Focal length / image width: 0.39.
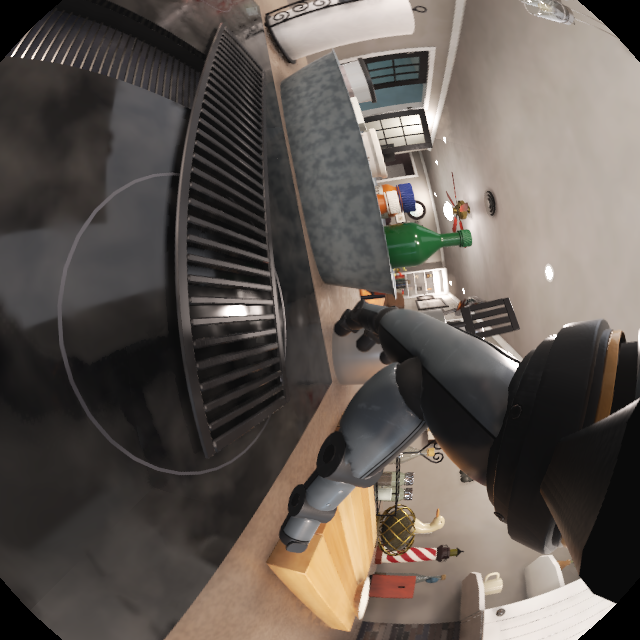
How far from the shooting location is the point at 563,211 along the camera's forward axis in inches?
41.04

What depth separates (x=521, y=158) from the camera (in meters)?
1.349

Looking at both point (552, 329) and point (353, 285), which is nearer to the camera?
point (353, 285)

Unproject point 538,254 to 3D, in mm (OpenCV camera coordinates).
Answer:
(1983, -594, 1571)

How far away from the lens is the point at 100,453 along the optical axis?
0.065m

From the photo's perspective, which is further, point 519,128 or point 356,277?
point 519,128

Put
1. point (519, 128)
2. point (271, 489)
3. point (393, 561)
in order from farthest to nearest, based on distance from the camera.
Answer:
1. point (519, 128)
2. point (393, 561)
3. point (271, 489)

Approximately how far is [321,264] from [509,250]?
2.934 meters

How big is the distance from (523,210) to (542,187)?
46.4 centimetres

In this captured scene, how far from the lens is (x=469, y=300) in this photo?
369 millimetres

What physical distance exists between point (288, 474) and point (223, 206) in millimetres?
256

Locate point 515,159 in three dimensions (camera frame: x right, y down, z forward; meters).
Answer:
(1.838, -1.509, 1.454)

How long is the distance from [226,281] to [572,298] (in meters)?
2.183

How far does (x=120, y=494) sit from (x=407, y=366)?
139 millimetres

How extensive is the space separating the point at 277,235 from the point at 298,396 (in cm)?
17.1

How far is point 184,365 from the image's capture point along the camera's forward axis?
0.384 feet

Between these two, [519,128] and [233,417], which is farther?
[519,128]

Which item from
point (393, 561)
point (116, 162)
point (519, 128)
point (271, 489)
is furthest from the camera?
point (519, 128)

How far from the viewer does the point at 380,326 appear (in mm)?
123

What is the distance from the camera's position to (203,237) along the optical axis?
145mm

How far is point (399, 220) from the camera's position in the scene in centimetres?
656.4

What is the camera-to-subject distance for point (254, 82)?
0.192 m

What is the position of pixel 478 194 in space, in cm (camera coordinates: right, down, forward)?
(226.3, -179.2, 271.1)
